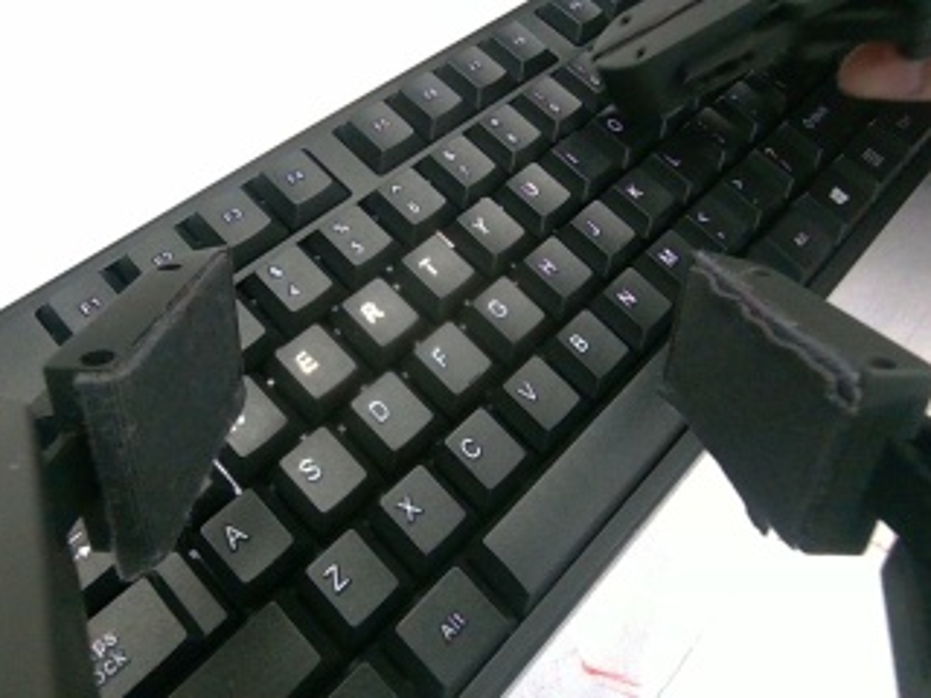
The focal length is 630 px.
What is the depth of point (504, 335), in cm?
14.5
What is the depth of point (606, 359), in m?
0.147
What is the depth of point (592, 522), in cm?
13.2
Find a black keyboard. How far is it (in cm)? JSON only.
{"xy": [466, 231], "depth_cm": 15.6}
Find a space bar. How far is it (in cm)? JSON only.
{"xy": [533, 542], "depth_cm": 12.8}
